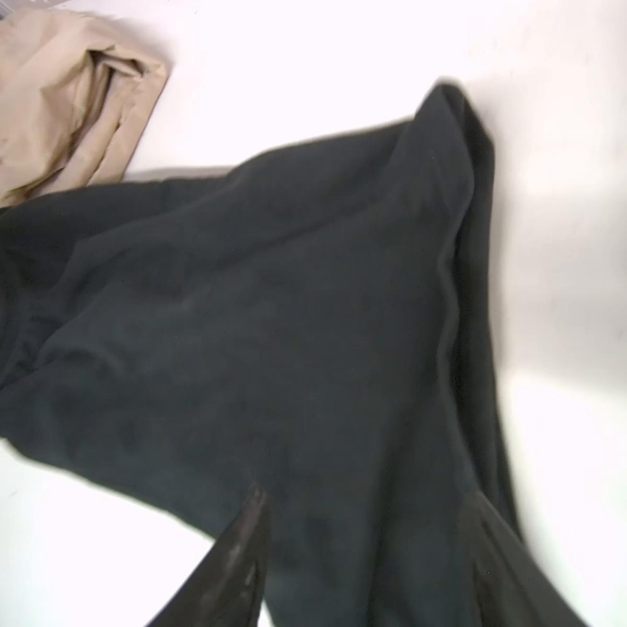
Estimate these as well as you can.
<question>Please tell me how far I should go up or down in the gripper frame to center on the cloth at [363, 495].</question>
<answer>Down 10.2 centimeters</answer>
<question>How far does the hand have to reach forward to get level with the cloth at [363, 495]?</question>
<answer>~8.0 centimeters</answer>
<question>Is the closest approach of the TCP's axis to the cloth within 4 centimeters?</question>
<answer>No</answer>
